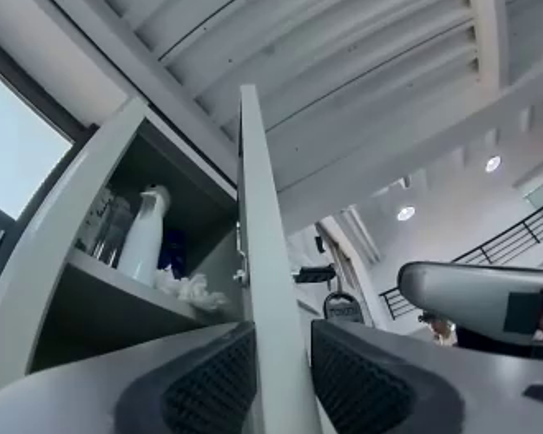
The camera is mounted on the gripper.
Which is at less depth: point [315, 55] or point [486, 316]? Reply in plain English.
Point [486, 316], I think.
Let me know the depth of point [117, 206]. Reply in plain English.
About 0.363 meters.
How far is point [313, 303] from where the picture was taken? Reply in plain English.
I'd estimate 0.561 meters.
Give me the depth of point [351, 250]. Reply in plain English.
About 6.241 meters.
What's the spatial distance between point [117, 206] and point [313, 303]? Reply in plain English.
My estimate is 0.451 meters.
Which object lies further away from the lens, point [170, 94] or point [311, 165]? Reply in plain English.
Point [311, 165] is farther.
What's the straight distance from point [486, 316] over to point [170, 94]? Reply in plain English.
1.342 meters
